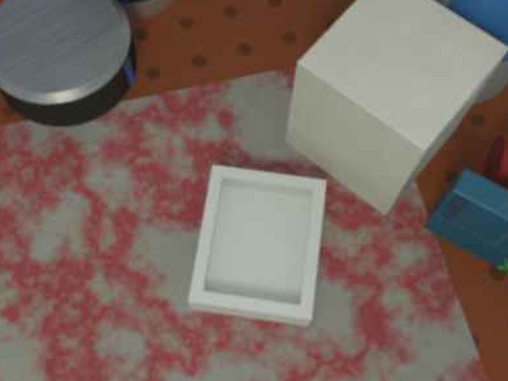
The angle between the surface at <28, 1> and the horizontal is 0°.
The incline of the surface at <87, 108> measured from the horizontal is 90°.
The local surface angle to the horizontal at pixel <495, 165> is 90°.
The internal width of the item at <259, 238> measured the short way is 5.0 cm.
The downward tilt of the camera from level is 67°.
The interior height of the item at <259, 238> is 1.1 cm.
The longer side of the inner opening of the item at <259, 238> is 6.4 cm.
